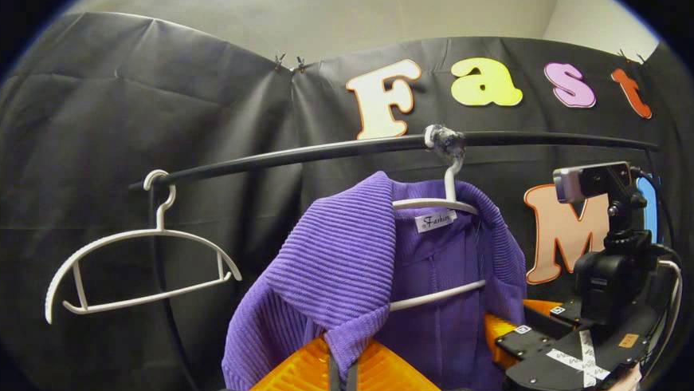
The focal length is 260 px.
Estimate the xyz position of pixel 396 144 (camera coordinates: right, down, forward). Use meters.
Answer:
(0.049, -0.058, 0.244)

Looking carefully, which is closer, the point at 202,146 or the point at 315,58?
the point at 202,146

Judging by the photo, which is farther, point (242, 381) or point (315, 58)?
point (315, 58)

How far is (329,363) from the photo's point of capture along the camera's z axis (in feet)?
0.297

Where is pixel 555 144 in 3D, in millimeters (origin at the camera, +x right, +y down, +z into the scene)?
(247, -75, 222)

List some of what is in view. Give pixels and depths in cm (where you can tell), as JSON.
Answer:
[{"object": "empty white hanger", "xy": [142, 266]}, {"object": "purple ribbed garment", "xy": [393, 266]}, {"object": "black rail", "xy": [313, 152], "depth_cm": 25.1}]

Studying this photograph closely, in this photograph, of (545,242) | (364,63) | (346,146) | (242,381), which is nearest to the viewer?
(242,381)

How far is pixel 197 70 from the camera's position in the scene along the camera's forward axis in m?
0.585

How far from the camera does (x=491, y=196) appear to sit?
58.0cm

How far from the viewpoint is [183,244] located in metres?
0.485

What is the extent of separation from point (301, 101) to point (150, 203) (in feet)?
2.740

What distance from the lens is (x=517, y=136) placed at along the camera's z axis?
229 millimetres

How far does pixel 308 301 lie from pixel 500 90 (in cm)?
82.4

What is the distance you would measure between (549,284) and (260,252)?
81.4 centimetres

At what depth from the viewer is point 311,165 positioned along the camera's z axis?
87.5cm

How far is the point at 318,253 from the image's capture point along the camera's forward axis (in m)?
0.127

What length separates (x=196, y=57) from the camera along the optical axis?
1.907ft

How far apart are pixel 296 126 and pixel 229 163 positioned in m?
0.752
